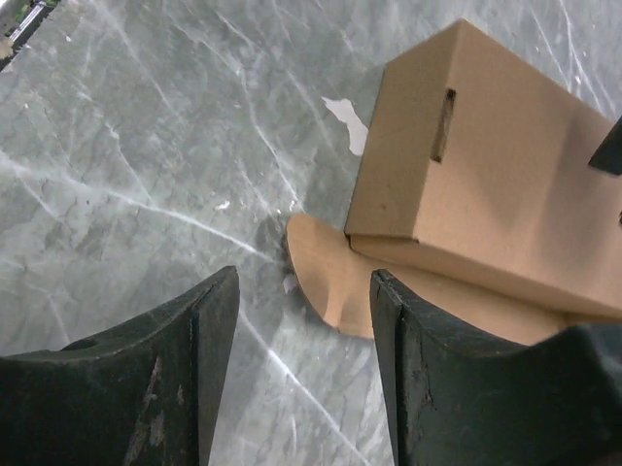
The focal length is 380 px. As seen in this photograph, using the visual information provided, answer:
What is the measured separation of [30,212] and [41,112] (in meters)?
0.036

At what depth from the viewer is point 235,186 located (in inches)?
6.56

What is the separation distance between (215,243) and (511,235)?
0.127 metres

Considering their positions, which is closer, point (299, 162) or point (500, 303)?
point (299, 162)

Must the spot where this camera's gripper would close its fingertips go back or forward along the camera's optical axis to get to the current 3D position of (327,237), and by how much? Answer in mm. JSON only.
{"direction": "forward", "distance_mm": 28}

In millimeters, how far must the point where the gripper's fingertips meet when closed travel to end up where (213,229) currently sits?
47

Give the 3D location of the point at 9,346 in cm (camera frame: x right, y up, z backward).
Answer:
(-11.0, -4.1, -13.4)

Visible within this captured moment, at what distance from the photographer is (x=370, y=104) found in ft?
0.635

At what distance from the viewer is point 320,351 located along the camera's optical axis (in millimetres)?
186

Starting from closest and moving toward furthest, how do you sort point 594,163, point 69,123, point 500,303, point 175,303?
point 175,303 → point 69,123 → point 594,163 → point 500,303

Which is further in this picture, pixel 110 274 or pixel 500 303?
pixel 500 303

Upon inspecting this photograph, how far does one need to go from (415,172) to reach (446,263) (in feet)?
0.156

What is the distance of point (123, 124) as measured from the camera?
14.8 cm

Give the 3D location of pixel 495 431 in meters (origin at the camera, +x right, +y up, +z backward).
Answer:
(0.024, -0.027, -0.051)

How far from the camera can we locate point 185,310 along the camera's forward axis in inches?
4.19

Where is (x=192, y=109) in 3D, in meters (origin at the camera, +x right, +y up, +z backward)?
(-0.052, 0.050, -0.158)

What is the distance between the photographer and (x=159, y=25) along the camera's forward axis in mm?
152

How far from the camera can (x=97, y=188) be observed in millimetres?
145

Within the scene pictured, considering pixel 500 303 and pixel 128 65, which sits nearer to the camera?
pixel 128 65

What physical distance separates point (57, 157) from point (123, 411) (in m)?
0.114

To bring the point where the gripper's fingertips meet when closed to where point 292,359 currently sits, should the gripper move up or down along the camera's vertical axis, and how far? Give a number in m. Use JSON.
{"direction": "down", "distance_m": 0.044}

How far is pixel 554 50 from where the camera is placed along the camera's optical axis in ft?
0.824

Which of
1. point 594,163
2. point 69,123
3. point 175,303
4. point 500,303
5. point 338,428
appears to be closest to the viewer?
point 175,303

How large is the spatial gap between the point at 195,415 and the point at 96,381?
4.9 centimetres

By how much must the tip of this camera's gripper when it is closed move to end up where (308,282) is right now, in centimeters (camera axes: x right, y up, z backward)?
(-0.1, -0.7, -2.3)

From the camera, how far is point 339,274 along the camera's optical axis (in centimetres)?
18.2

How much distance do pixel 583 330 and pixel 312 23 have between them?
0.182 metres
